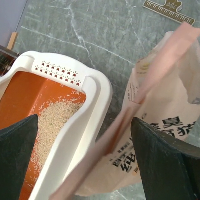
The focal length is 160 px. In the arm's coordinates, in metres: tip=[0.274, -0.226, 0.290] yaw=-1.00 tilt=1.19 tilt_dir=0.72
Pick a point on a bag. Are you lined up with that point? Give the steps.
Bag: at (166, 108)
Spot straight below the gripper: (129, 138)
Gap right in the picture: about 0.074 m
Gap up in the picture: about 0.017 m
Picture right, in the arm's axes = (cos(yaw), sin(yaw)) = (cos(-1.00), sin(-1.00)) = (0.540, -0.841)
Picture up, in the arm's axes = (-sin(yaw), cos(yaw)) = (0.841, 0.540)
Move = gap right * picture right + gap up * picture up = 0.074 * (0.540, -0.841) + 0.017 * (0.841, 0.540) = (0.054, -0.053) m
Target = tip + move = (0.274, -0.226) + (0.054, -0.053) = (0.328, -0.279) m
Length of the move = sqrt(0.054^2 + (-0.053)^2) = 0.076 m
Lined up (within 0.02 m)? 0.076 >= 0.02, so no
